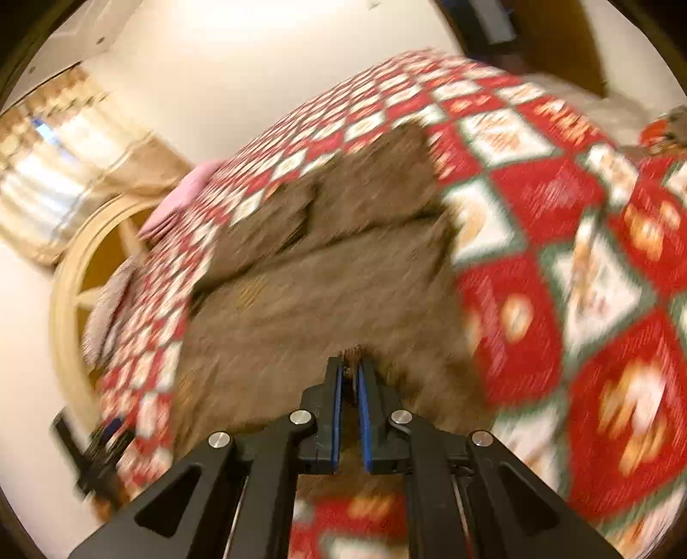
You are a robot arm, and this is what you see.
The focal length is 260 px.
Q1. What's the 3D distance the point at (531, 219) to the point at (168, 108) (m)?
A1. approximately 2.572 m

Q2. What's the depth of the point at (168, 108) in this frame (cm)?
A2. approximately 141.7 cm

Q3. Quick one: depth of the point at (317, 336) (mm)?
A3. approximately 219 mm

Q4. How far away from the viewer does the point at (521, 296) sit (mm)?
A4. approximately 142 mm

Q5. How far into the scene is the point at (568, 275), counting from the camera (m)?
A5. approximately 0.125 m

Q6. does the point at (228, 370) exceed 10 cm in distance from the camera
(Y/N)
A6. Y

